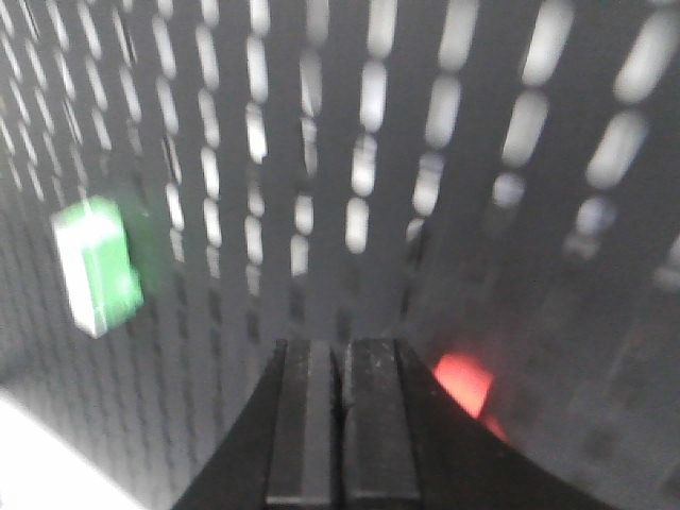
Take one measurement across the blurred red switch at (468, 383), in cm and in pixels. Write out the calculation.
Actual size ≈ 1.7 cm
Endpoints: (442, 356), (486, 401)
Size in pixels = √((486 - 442)² + (401 - 356)²) = 63 px
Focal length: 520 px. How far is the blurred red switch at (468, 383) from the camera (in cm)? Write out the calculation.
Depth = focal length · actual size / size in pixels = 520 · 1.7 / 63 = 14.0 cm
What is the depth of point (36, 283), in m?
0.236
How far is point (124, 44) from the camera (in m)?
0.160
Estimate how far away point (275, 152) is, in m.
0.145
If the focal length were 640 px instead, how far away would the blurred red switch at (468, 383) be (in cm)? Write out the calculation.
Depth = focal length · actual size / size in pixels = 640 · 1.7 / 63 = 17.3 cm
